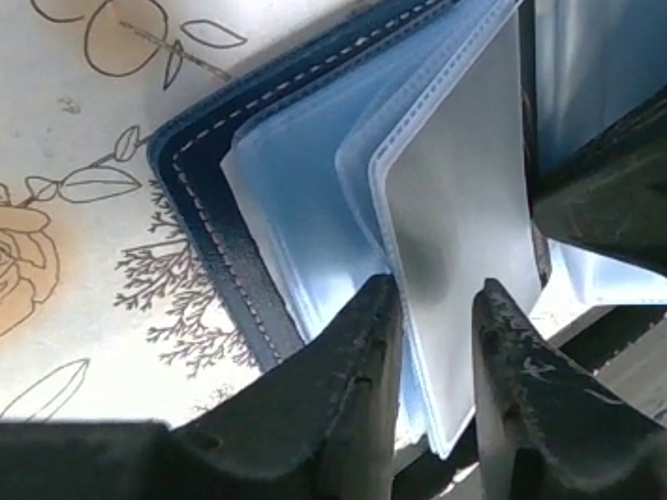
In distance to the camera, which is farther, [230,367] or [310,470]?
[230,367]

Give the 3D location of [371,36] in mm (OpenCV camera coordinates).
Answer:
(7, -36, 136)

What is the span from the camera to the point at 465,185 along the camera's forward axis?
0.156 m

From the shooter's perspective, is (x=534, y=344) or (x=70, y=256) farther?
(x=70, y=256)

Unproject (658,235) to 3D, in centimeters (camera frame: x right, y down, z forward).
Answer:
(6.7, -0.3, 15.9)

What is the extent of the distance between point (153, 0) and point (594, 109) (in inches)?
3.66

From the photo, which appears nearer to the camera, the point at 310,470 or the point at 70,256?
the point at 310,470

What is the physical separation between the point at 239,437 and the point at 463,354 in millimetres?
106

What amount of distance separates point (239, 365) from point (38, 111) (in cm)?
7.0

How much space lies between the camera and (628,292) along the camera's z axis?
19.6 cm

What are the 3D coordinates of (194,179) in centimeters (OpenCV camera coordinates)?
(-2.2, -1.2, 13.4)

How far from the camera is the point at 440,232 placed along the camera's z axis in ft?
0.511

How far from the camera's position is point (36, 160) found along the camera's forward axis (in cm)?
12.1

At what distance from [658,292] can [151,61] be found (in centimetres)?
13.5

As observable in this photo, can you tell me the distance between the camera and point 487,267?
0.173 meters

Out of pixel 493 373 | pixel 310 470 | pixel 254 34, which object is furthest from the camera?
pixel 254 34

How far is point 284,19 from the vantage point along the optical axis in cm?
12.8

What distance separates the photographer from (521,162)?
0.168 metres

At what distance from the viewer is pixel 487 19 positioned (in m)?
0.140

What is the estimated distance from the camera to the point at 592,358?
0.260 meters

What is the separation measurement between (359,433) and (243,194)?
0.061 metres

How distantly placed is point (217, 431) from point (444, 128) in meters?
0.080

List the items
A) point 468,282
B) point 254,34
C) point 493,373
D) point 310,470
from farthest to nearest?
point 468,282 → point 254,34 → point 493,373 → point 310,470
